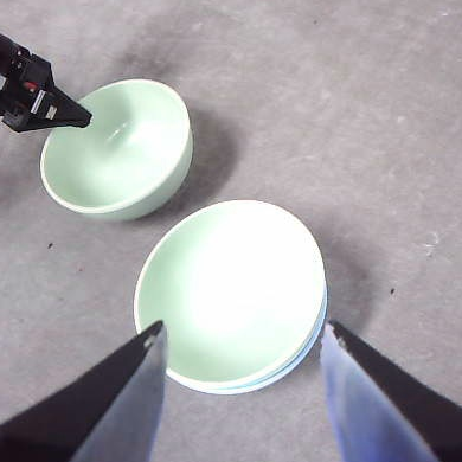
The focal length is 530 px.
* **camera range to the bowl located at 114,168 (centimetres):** 50
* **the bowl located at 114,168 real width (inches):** 5
